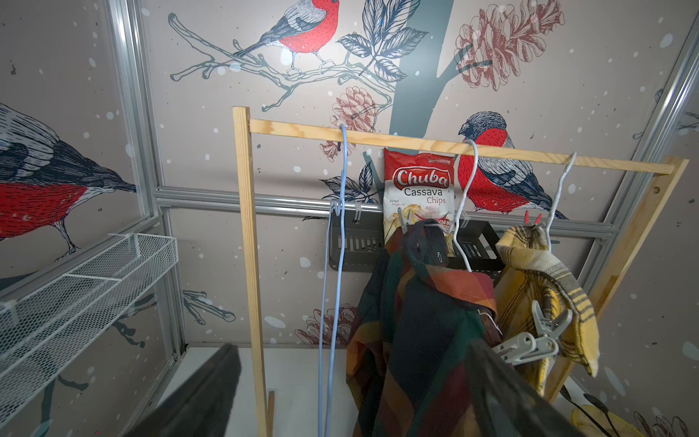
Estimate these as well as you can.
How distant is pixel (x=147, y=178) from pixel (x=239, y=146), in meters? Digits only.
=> 0.439
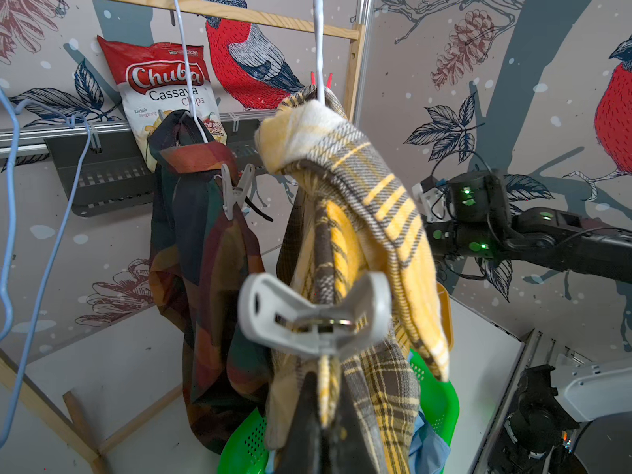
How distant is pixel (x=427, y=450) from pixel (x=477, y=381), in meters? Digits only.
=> 0.279
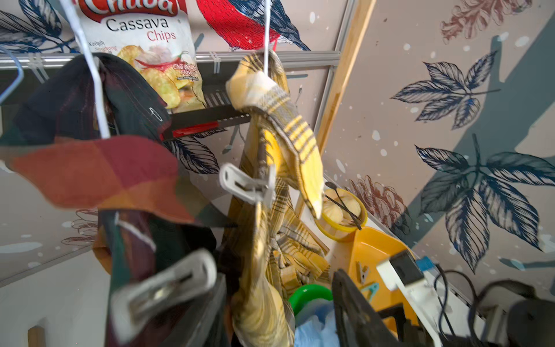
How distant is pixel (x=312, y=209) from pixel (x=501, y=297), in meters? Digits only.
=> 0.754
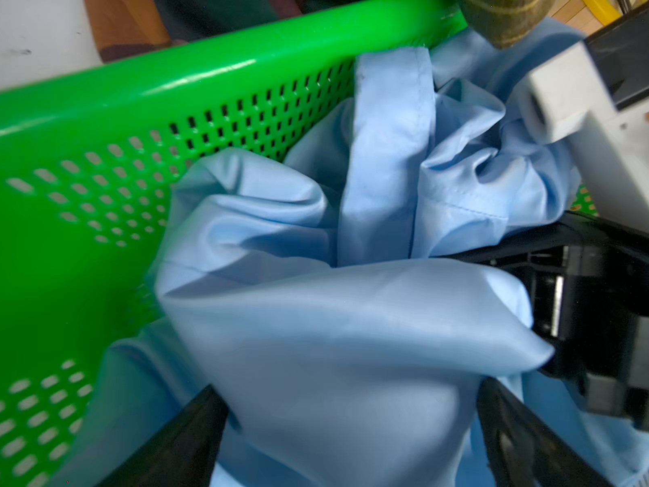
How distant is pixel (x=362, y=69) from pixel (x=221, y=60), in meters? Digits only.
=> 0.061
